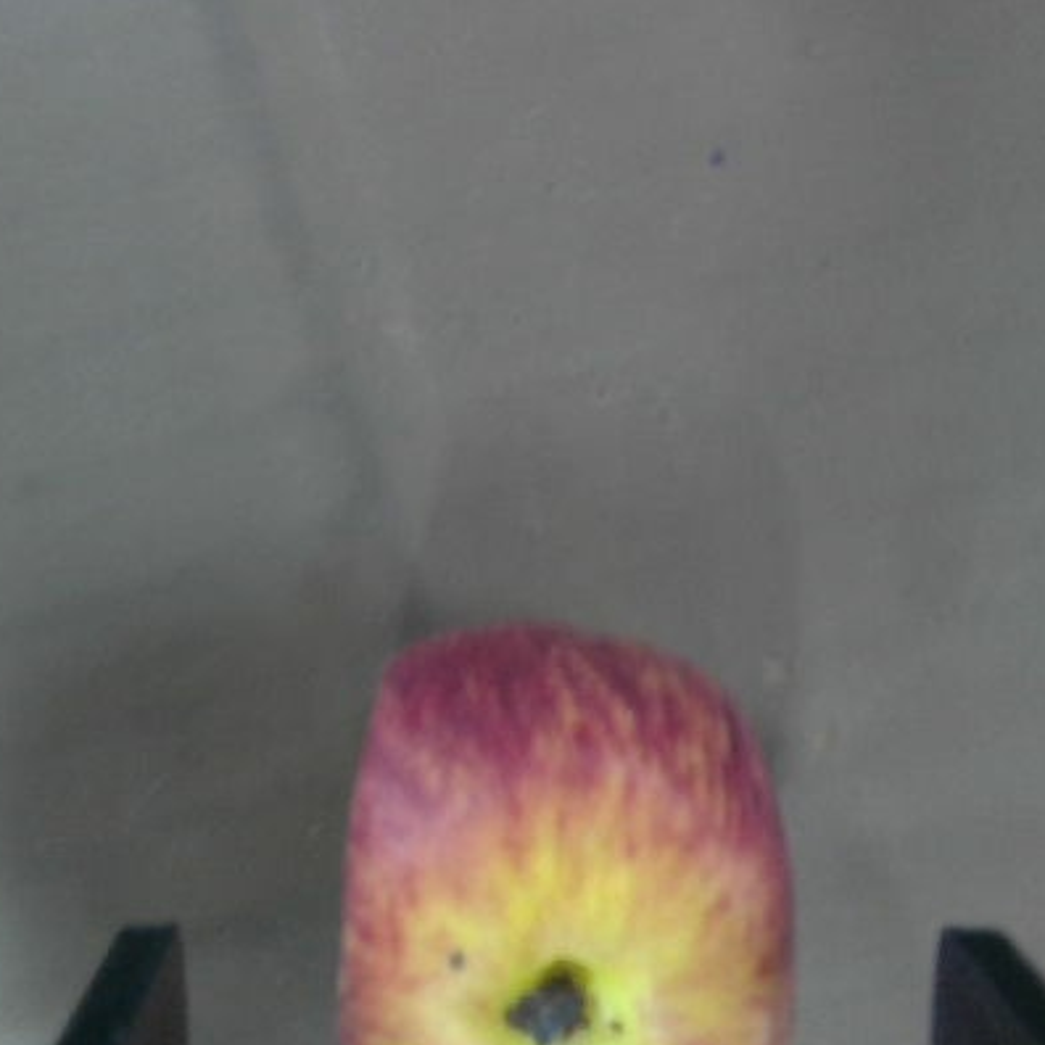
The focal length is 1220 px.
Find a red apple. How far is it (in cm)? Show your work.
Location: (568, 985)
Endpoints: (344, 910), (790, 910)
Apparent size = 790 - 344 = 446 px
Actual size: about 4.9 cm
Depth = focal length * actual size / apparent size = 1220 * 4.9 / 446 = 13.4 cm
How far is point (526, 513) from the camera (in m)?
0.18
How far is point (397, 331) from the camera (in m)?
0.18
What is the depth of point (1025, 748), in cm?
19.0
